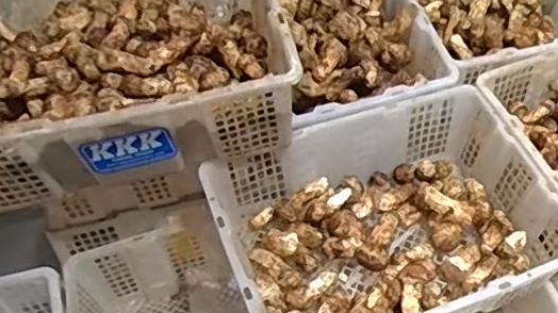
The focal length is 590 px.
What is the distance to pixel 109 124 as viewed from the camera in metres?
0.78

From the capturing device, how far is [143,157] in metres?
0.85

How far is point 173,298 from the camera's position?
1.14 m

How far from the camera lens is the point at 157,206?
3.537 feet

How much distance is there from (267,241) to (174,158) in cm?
21.1

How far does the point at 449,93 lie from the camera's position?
0.98m

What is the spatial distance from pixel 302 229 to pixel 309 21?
440mm

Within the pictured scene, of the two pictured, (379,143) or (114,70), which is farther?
(379,143)

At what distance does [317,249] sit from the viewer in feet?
3.16

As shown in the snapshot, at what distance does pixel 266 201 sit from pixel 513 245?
16.53 inches

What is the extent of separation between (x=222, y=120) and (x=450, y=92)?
0.40 m

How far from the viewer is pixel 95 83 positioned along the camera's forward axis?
0.87 m

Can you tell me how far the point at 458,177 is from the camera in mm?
1027

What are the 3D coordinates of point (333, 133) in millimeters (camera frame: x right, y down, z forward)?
(92, -37, 967)

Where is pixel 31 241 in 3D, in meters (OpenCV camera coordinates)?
(-0.497, 0.177, 1.320)

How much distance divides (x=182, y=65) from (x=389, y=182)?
39.9cm

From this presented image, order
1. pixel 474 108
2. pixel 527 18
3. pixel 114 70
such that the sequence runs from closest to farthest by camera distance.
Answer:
pixel 114 70, pixel 474 108, pixel 527 18

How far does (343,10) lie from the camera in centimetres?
116.4

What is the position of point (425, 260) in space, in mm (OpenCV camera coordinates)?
(236, 167, 923)

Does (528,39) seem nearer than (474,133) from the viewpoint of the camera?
No

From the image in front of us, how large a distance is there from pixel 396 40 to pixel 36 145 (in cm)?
63.8

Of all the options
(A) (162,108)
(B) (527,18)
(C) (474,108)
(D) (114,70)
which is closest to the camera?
(A) (162,108)

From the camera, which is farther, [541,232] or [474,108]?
[474,108]
